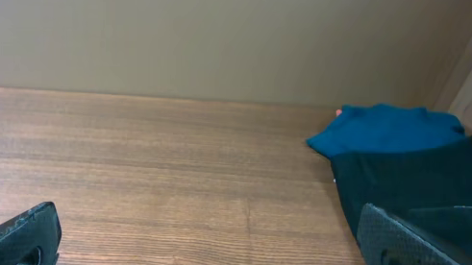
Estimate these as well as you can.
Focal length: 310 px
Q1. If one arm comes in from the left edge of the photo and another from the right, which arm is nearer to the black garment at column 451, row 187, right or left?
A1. right

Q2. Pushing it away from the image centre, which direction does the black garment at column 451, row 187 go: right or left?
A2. right

